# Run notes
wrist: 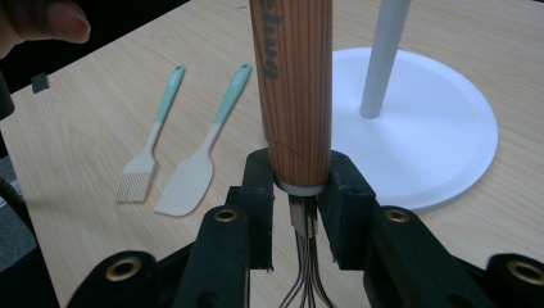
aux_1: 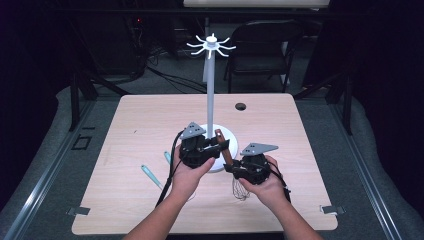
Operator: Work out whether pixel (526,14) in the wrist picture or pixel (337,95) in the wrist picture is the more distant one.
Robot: Pixel (526,14) in the wrist picture
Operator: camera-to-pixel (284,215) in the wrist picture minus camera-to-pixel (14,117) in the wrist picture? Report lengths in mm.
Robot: -137mm
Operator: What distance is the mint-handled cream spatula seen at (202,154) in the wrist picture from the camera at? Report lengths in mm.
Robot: 279mm
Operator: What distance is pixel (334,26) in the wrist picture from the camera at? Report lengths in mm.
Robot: 388mm
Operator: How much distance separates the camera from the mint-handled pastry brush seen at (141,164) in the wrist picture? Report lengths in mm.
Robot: 277mm
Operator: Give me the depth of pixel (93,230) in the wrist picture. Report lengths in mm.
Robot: 248mm
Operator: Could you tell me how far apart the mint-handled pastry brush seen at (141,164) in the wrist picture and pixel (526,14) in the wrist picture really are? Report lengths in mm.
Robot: 485mm
